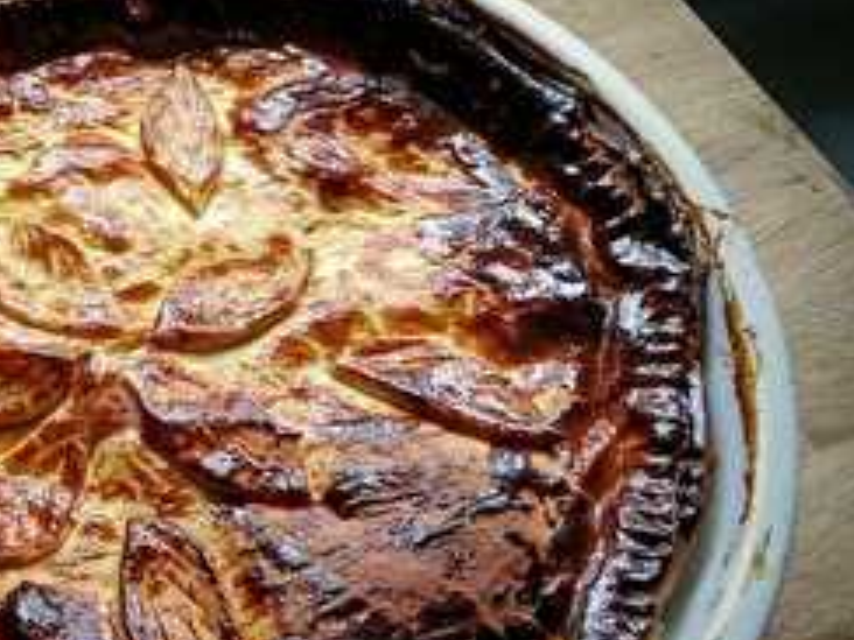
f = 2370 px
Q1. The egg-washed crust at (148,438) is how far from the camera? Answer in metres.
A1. Looks like 0.518 metres.

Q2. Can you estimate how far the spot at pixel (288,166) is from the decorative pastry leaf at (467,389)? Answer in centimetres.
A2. approx 7.6 centimetres

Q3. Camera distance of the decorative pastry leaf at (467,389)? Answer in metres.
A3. I'd estimate 0.524 metres.

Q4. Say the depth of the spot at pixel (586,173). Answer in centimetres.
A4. About 55.8 centimetres.

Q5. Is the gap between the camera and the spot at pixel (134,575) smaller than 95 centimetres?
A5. yes

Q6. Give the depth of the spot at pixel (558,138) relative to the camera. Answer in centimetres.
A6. I'd say 56.3 centimetres.

